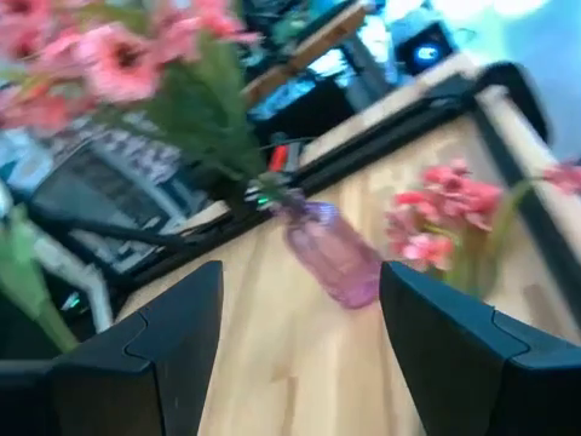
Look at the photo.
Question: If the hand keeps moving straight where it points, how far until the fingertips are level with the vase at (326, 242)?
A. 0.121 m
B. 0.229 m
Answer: B

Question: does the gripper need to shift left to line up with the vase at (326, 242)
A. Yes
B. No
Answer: B

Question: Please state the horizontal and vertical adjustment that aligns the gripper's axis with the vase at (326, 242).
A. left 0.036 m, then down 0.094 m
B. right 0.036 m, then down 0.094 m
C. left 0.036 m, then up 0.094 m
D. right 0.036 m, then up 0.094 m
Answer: B

